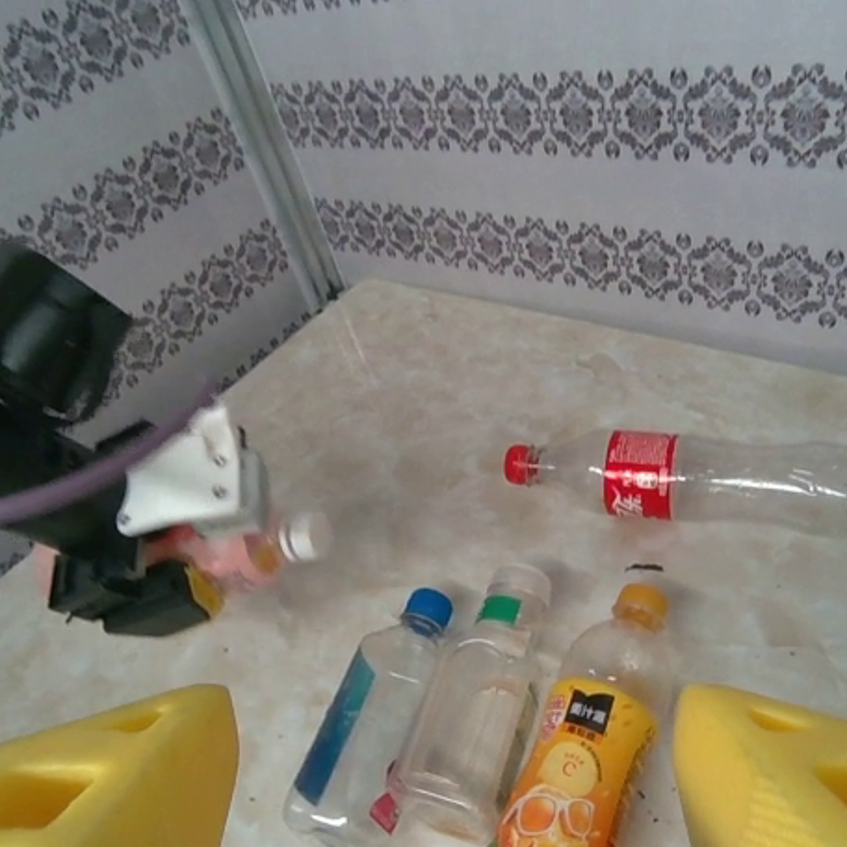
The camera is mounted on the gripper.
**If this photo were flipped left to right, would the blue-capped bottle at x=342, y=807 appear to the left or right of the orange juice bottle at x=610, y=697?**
right

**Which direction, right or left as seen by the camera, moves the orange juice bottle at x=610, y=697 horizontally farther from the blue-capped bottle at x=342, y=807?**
right

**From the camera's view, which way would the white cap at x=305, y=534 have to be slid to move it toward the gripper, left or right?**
right

